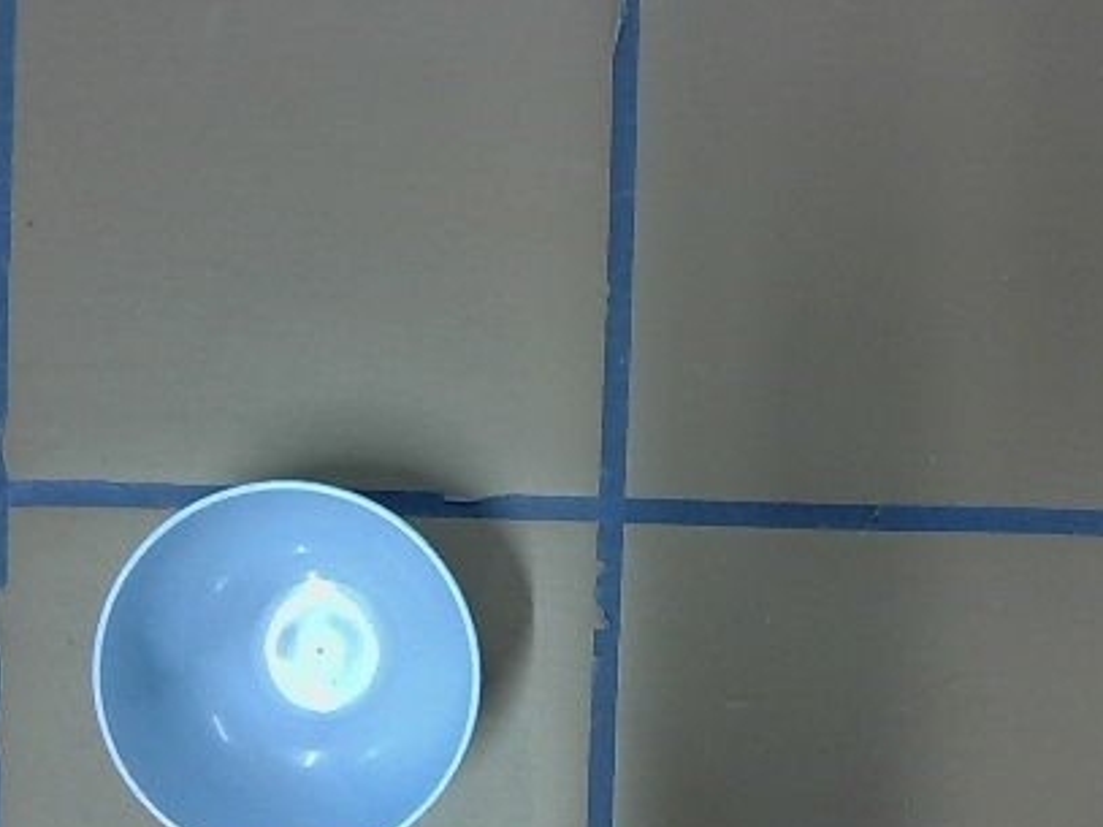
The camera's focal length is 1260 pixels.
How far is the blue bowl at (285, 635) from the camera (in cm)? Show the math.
True size ~ 13.6 cm
Opposite edges: (93, 665), (477, 677)
Size in the image = sqrt((477 - 93)**2 + (677 - 665)**2) = 384 px
Depth = focal length * true size / size in the image = 1260 * 13.6 / 384 = 44.6 cm
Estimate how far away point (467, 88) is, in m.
0.481
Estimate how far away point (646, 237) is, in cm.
48.1
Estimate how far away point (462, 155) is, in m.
0.482
